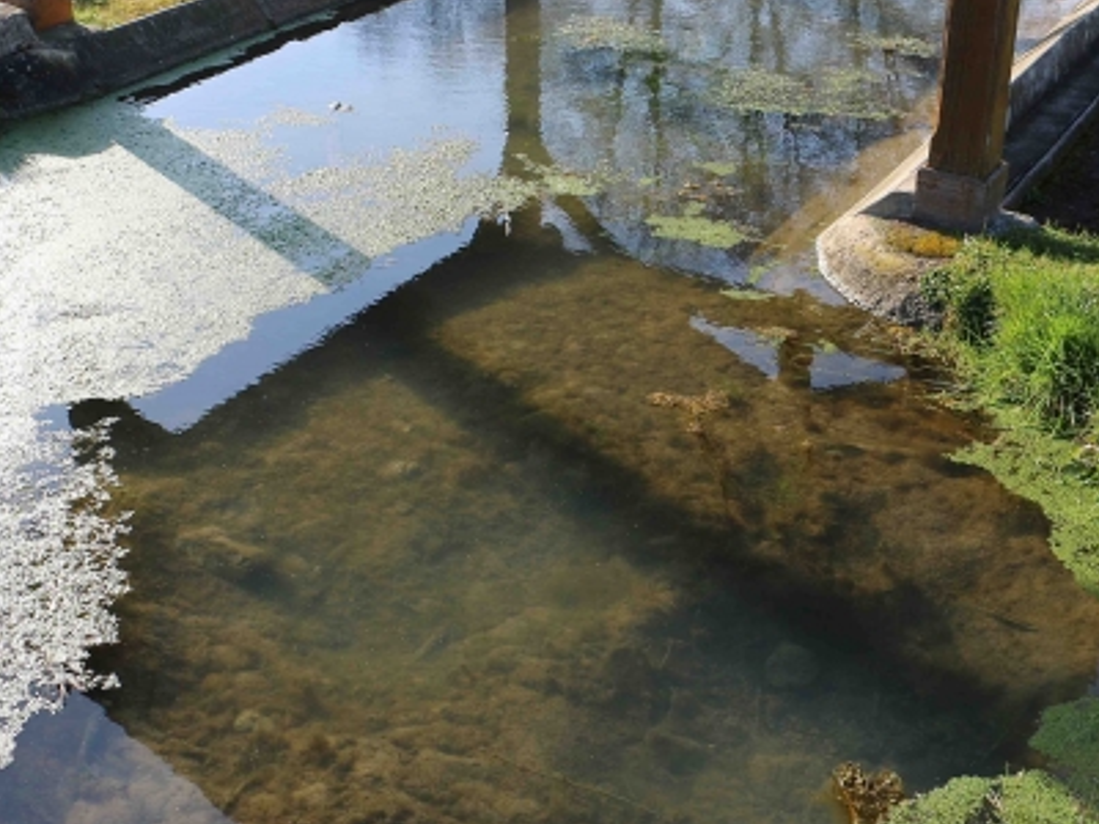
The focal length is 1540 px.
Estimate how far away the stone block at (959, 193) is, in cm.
609.8
